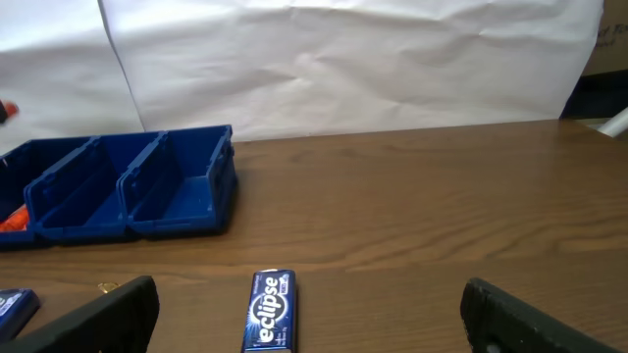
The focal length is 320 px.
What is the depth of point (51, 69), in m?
0.527
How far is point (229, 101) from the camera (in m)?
0.566
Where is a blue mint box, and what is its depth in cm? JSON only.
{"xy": [271, 313], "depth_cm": 25.8}
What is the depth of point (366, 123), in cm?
60.6
